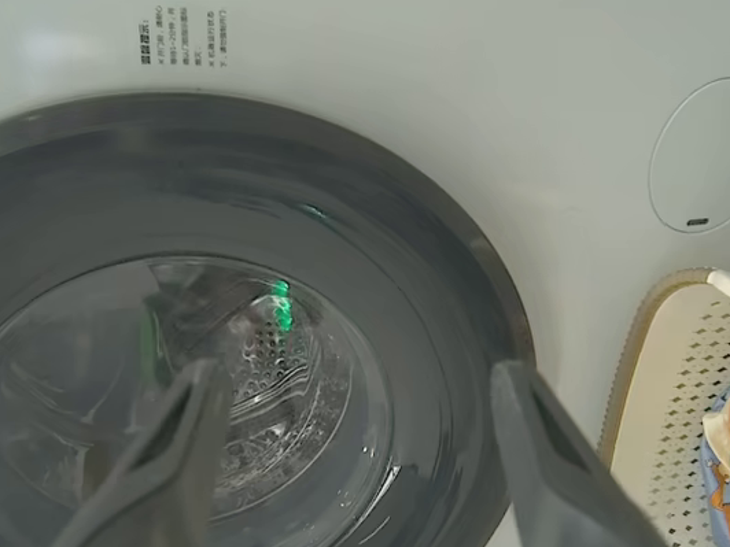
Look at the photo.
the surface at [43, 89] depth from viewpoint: 0.314 m.
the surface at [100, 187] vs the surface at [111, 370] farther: The surface at [111, 370].
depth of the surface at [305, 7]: 0.333 m.
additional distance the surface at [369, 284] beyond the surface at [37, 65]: 0.064 m.
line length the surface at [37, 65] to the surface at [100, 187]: 0.063 m.
